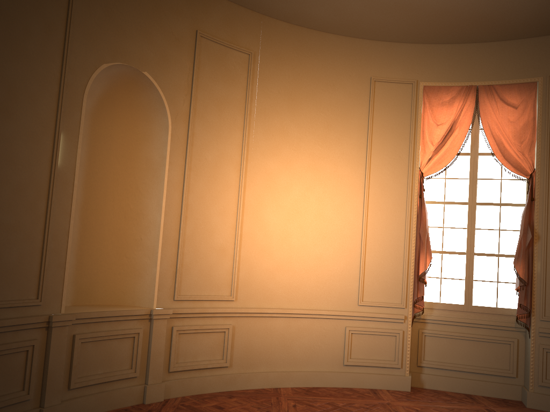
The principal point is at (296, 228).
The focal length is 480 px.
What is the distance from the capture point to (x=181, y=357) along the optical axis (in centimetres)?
484

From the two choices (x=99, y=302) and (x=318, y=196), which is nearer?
(x=99, y=302)

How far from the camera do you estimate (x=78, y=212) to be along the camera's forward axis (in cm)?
446

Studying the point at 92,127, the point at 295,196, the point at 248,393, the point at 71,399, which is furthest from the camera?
the point at 295,196

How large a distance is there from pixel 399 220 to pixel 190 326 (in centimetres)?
274

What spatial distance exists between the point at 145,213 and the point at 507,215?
13.7 feet

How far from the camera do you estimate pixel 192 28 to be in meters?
4.96

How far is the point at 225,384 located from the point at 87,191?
244 cm

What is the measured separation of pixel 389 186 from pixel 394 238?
2.08ft

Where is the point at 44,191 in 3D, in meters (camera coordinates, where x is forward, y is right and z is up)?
(3.69, -1.96, 0.28)

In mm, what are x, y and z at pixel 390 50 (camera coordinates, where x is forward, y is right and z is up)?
(5964, 1167, 2229)

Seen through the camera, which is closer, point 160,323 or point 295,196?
point 160,323

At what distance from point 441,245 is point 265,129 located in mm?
2596

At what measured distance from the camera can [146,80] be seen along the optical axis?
4.61m

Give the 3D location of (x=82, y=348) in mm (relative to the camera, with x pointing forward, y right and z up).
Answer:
(4052, -1821, -1026)

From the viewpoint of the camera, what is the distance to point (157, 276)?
4660mm

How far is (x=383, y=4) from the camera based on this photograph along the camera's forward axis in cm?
514

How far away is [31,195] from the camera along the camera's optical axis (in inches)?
141

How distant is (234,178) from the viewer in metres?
5.26

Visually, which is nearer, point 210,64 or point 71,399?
point 71,399

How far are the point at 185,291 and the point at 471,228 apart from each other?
3485mm

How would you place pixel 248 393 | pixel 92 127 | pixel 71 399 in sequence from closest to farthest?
1. pixel 71 399
2. pixel 92 127
3. pixel 248 393

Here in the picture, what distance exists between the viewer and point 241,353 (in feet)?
17.2
